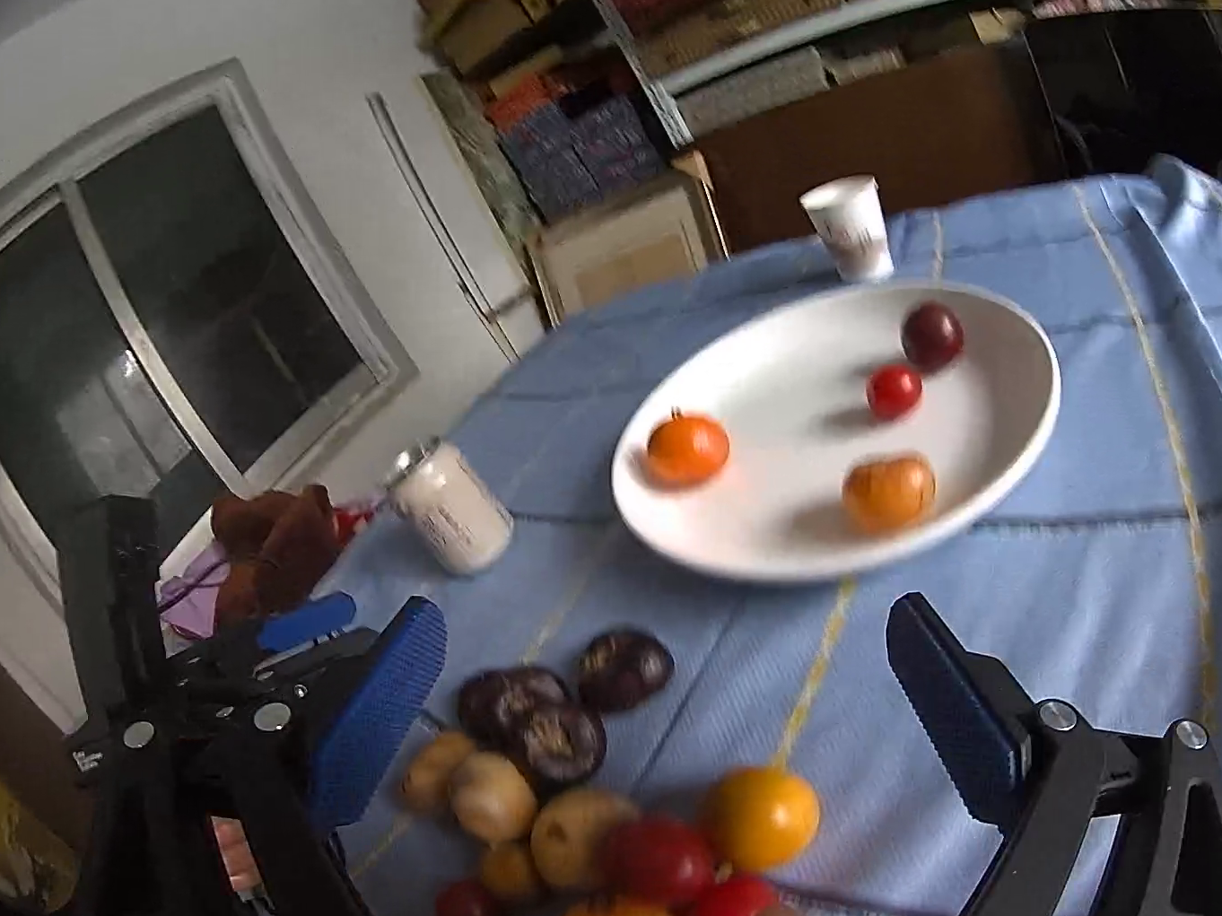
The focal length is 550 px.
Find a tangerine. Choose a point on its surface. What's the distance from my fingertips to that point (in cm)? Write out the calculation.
Where the fingertips would meet: at (673, 597), depth ≈ 12.9 cm
Tangerine: at (688, 449), depth ≈ 30.8 cm
Ahead = object depth - fingertip depth = 30.8 - 12.9 = 17.9 cm
Right of the fingertips ≈ 1.0 cm
Down from the fingertips ≈ -3.4 cm
Distance = sqrt(ahead^2 + right^2 + down^2) = sqrt(17.9^2 + 1.0^2 + (-3.4)^2) = 18.2 cm
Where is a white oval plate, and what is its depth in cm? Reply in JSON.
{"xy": [1016, 336], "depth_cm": 26.0}
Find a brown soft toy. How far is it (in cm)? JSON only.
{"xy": [275, 543], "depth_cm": 68.1}
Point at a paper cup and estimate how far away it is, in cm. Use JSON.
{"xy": [850, 226], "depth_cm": 44.0}
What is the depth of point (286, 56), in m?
1.01
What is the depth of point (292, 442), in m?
1.21
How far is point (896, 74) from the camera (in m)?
0.94
